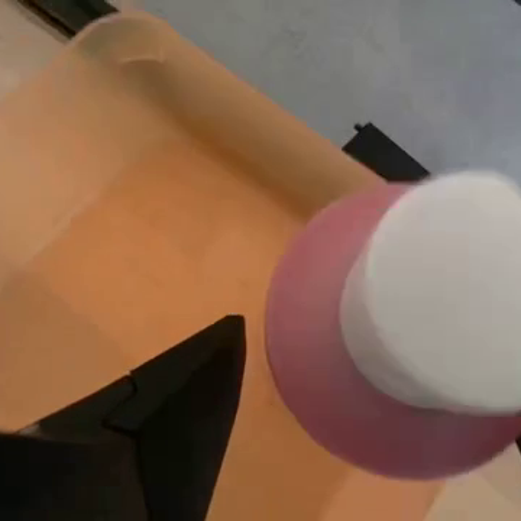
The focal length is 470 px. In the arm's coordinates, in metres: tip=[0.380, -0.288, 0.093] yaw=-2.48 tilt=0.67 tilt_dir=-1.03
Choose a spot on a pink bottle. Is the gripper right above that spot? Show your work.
Pink bottle: at (434, 304)
Spot straight below the gripper: (373, 336)
Offset right in the image: about -0.004 m
Offset up in the image: about -0.005 m, after correcting for the viewing angle (in raw pixels, the point is above the landing spot)
Image right, in the arm's axes = (cos(yaw), sin(yaw)) = (cos(-2.48), sin(-2.48)) = (-0.789, -0.614)
Image up, in the arm's axes = (-sin(yaw), cos(yaw)) = (0.614, -0.789)
Move = offset right * image right + offset up * image up = -0.004 * (-0.789, -0.614) + (-0.005) * (0.614, -0.789) = (0.000, 0.006) m
Target = tip + move = (0.380, -0.288) + (0.000, 0.006) = (0.380, -0.282) m
Length of the move = sqrt(0.000^2 + 0.006^2) = 0.006 m
Lined up (within 0.02 m)? 0.006 < 0.02, so yes
